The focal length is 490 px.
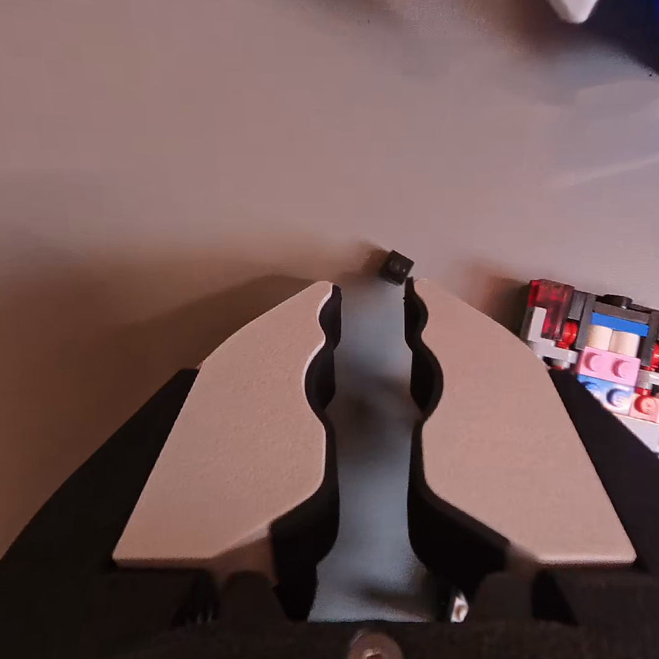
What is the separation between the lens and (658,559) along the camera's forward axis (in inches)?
2.35

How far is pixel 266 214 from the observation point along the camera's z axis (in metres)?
0.160

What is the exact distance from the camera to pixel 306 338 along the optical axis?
105mm

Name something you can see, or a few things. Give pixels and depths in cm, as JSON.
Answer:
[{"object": "multicoloured toy brick car", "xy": [615, 357], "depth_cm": 13.1}, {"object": "tiny black brick", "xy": [394, 264], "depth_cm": 14.8}]

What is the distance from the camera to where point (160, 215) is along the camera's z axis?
163 millimetres

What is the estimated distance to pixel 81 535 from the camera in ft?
0.229

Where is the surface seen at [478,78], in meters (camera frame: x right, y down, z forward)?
(0.048, -0.080, 0.151)

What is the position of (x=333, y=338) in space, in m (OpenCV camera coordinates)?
(0.002, 0.002, 0.120)

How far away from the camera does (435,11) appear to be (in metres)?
0.152

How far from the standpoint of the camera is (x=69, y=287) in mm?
167

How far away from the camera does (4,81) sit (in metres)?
0.166
